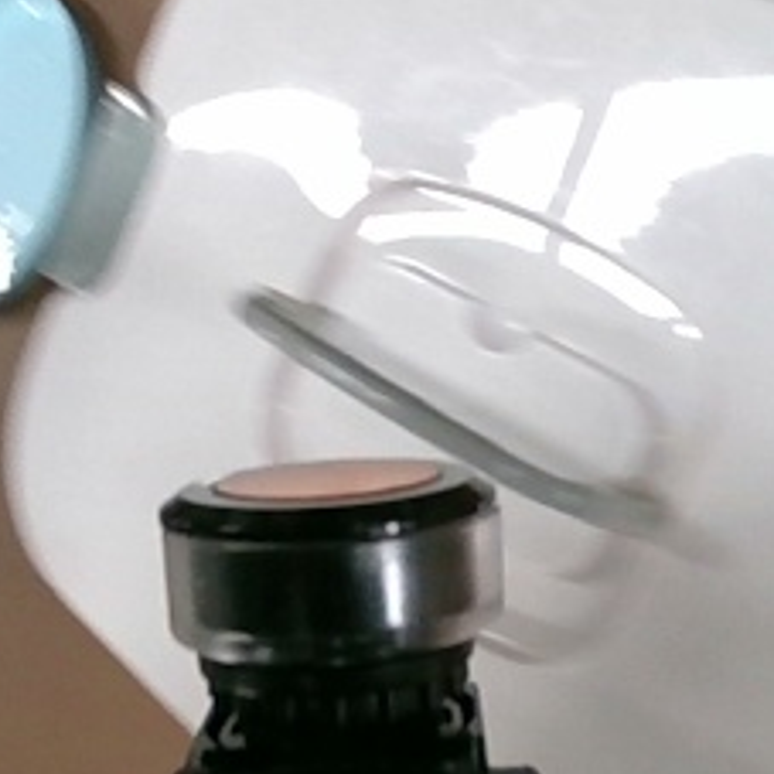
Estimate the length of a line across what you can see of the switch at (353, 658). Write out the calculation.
Actual size: about 2.6 cm
Edge pixels: (201, 672), (469, 648)
Apparent size = sqrt((469 - 201)^2 + (672 - 648)^2) = 269 px
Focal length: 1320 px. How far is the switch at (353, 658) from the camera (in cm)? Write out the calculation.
Depth = focal length * actual size / apparent size = 1320 * 2.6 / 269 = 12.8 cm
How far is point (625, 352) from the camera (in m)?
0.295
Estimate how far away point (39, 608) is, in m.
0.638
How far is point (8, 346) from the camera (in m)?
0.680
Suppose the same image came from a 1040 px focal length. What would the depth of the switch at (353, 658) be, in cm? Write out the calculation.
Depth = focal length * actual size / apparent size = 1040 * 2.6 / 269 = 10.1 cm
